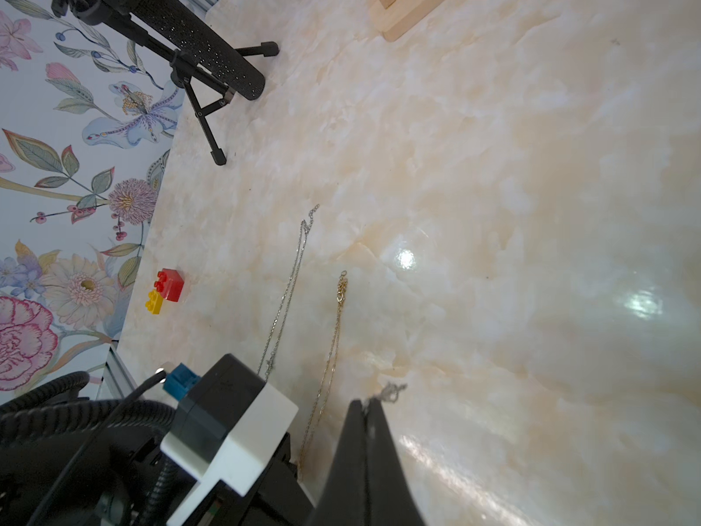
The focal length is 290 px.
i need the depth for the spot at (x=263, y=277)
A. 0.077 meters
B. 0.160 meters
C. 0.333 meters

C. 0.333 meters

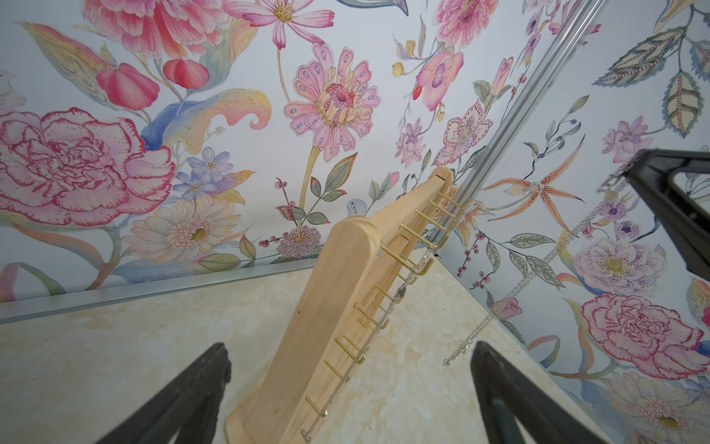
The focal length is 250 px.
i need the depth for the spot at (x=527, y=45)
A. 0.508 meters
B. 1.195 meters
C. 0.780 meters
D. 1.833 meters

A. 0.508 meters

